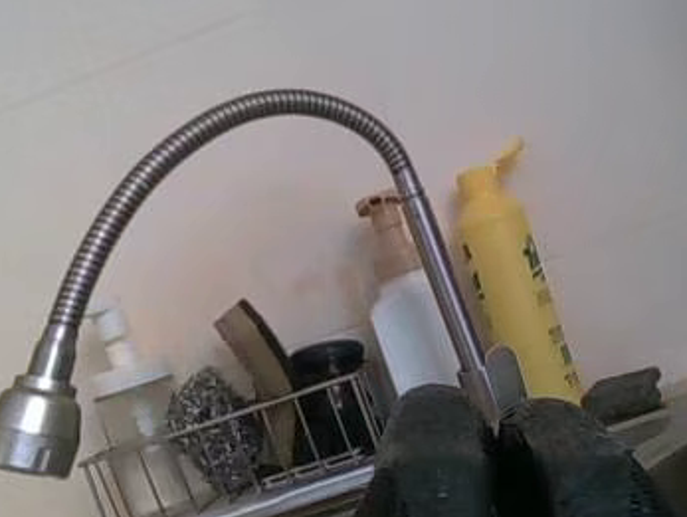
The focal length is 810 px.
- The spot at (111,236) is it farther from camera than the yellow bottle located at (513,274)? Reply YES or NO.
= NO
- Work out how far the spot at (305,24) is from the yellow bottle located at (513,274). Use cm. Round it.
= 23
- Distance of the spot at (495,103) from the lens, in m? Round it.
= 0.56
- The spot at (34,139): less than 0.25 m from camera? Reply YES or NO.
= NO
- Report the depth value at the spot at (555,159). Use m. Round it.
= 0.55
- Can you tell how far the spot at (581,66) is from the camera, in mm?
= 555
